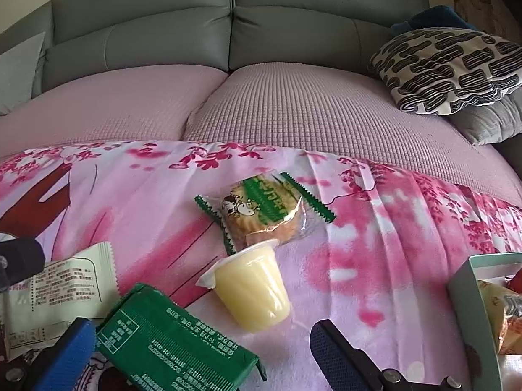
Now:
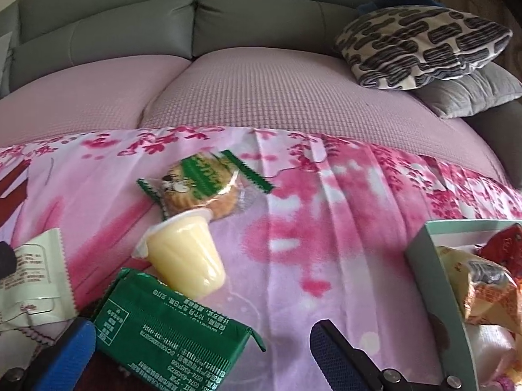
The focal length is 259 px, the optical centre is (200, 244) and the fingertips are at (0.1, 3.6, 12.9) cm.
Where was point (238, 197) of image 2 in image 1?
[300, 224]
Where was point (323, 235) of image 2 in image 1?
[377, 266]
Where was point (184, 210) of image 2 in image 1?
[252, 238]
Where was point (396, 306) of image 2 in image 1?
[438, 337]
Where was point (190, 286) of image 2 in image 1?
[256, 319]
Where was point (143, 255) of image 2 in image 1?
[210, 286]
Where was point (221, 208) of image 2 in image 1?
[284, 234]
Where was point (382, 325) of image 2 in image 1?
[426, 355]
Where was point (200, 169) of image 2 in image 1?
[263, 192]
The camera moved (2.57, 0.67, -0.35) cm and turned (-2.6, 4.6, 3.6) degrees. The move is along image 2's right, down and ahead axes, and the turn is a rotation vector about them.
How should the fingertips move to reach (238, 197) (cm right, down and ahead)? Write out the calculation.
Match in image 1: (300, 224)
Lens distortion: too large to triangulate
Depth by eye ≈ 16.3 cm
Right of the camera = (x - centre x) * depth / focal length = (238 - 200) * 16.3 / 259 = 2.4 cm
Down from the camera = (y - centre y) * depth / focal length = (197 - 244) * 16.3 / 259 = -3.0 cm
Offset = (right, down, depth) - fingertips = (2.4, -3.0, 16.3) - (0.1, 3.6, 12.9) = (2.3, -6.6, 3.4) cm
If I closed now, would that point be between the fingertips? no
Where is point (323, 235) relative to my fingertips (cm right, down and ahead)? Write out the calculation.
Match in image 1: (377, 266)
Lens distortion: too large to triangulate
Depth by eye ≈ 15.1 cm
Right of the camera ≈ 7.8 cm
Down from the camera ≈ -0.6 cm
Offset = (right, down, depth) - fingertips = (7.8, -0.6, 15.1) - (0.1, 3.6, 12.9) = (7.7, -4.2, 2.2) cm
If I closed now, would that point be between the fingertips? no
